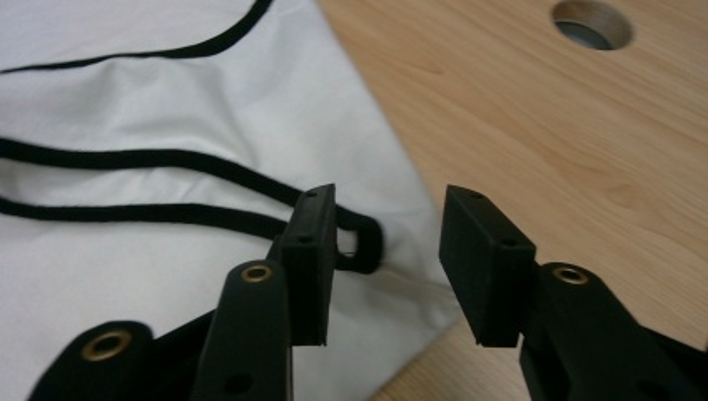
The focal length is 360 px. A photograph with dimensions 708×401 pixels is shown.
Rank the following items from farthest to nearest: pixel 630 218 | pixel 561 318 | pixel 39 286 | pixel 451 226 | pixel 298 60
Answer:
pixel 298 60 → pixel 630 218 → pixel 39 286 → pixel 451 226 → pixel 561 318

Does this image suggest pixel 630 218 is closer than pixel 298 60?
Yes

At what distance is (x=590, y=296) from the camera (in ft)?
0.20

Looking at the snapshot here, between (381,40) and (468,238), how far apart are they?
157 mm

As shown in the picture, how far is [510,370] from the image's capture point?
0.13 metres

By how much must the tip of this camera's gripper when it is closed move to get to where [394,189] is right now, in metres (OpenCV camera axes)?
(0.009, -0.011, 0.041)

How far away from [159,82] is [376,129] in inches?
4.33

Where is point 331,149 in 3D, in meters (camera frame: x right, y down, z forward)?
(-0.010, -0.023, 0.165)

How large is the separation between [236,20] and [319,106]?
0.257 ft

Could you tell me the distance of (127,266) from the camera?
0.14m

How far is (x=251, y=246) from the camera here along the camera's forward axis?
141 mm

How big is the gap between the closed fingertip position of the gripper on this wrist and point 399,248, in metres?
0.03

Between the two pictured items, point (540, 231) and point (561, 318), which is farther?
point (540, 231)

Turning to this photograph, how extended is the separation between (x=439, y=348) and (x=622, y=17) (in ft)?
0.78

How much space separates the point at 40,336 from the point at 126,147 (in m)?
0.08

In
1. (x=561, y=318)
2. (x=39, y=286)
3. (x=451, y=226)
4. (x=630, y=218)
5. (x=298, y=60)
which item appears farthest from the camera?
(x=298, y=60)

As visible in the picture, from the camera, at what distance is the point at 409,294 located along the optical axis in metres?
0.14

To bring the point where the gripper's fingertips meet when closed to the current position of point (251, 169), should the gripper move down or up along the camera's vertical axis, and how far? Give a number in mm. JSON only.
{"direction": "up", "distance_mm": 20}

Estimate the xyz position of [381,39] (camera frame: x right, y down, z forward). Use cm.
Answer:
(1.6, -9.1, 20.5)

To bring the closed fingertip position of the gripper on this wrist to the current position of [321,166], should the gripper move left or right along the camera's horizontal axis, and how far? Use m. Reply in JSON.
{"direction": "left", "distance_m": 0.023}

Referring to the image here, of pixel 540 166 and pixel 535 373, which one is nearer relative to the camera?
pixel 535 373

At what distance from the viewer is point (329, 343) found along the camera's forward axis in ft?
0.41

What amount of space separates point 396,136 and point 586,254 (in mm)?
95

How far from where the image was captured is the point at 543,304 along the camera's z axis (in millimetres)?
65

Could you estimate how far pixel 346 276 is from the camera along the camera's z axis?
138mm

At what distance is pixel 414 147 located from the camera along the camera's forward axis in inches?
6.71

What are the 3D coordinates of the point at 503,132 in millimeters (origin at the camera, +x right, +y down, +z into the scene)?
(73, -33, 177)
